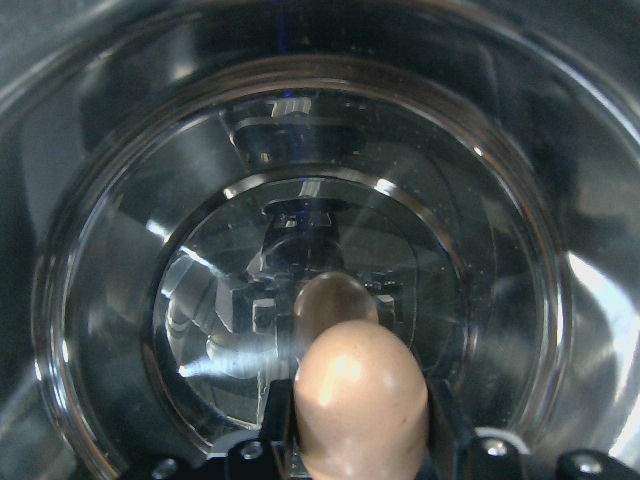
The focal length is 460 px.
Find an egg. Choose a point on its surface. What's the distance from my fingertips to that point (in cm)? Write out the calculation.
Where the fingertips would meet: at (358, 407), depth ≈ 16.0 cm
Egg: at (358, 385), depth ≈ 12.5 cm
Ahead = object depth - fingertip depth = 12.5 - 16.0 = -3.5 cm
Right of the fingertips ≈ -0.3 cm
Down from the fingertips ≈ -1.9 cm
Total distance = √(ahead² + right² + down²) = √((-3.5)² + (-0.3)² + (-1.9)²) = 4.0 cm
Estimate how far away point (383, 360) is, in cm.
12.9
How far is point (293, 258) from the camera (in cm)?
17.7
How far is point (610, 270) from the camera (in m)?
0.169
